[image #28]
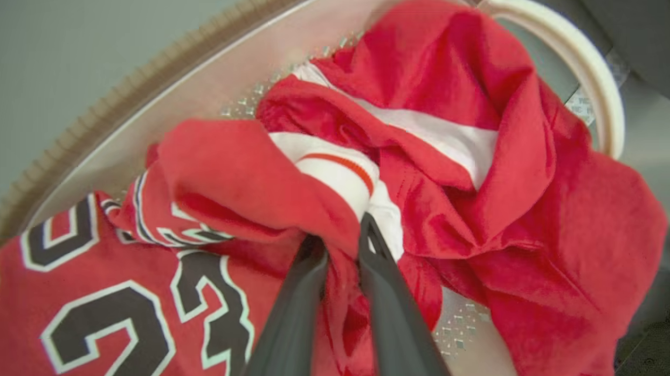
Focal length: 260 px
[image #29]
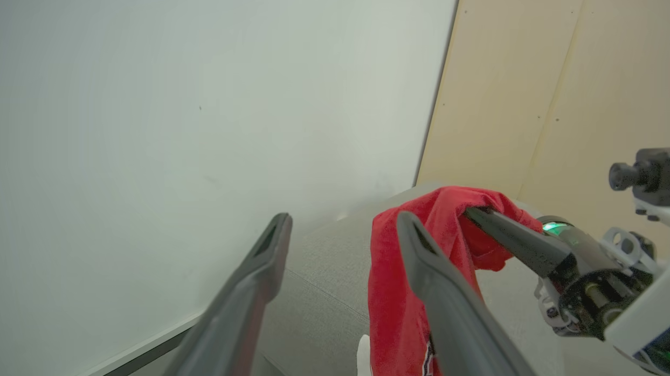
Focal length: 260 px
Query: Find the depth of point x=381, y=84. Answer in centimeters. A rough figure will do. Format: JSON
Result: {"value_cm": 114}
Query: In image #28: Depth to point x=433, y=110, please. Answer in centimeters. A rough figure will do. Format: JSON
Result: {"value_cm": 14}
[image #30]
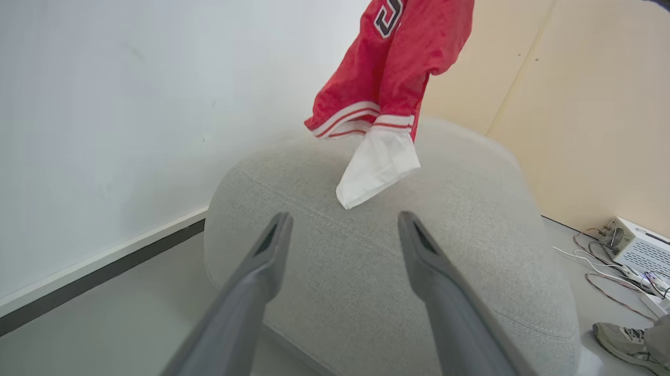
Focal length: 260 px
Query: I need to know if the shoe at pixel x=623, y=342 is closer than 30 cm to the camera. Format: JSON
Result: {"value": false}
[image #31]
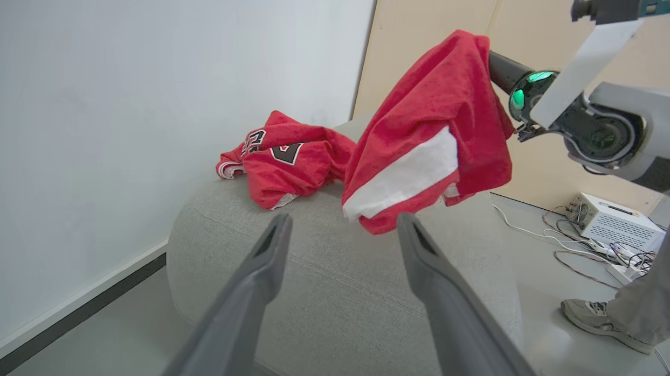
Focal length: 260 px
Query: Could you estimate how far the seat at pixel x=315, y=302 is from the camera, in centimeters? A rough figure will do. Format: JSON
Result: {"value_cm": 33}
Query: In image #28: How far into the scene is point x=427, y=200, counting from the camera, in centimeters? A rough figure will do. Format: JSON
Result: {"value_cm": 13}
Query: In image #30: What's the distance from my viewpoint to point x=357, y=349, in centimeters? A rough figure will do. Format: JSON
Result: {"value_cm": 34}
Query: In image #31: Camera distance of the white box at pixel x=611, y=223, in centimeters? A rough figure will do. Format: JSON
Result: {"value_cm": 117}
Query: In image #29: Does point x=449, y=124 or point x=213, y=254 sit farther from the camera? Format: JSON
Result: {"value": "point x=449, y=124"}
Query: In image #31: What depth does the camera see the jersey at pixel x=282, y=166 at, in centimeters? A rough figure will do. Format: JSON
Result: {"value_cm": 40}
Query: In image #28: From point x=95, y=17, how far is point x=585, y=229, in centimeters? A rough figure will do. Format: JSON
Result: {"value_cm": 45}
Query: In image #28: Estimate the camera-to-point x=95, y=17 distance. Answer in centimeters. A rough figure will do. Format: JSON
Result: {"value_cm": 27}
